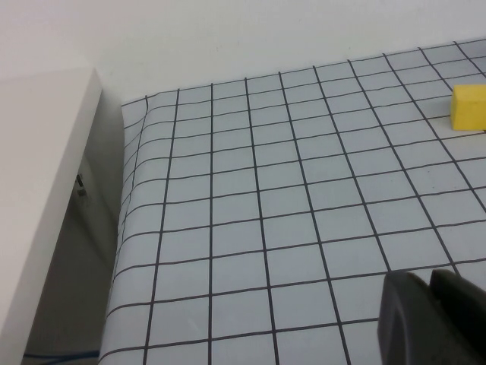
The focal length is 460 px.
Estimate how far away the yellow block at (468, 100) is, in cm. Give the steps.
Physical size ≈ 5.4 cm
Edge pixels: (468, 84), (468, 130)
Size in pixels = 130 − 84 = 46 px
Depth = focal length × physical size ÷ size in pixels = 460 × 5.4 ÷ 46 = 54.0 cm
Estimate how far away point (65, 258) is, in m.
0.931
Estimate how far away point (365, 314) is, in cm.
38.0
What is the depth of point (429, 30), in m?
0.723
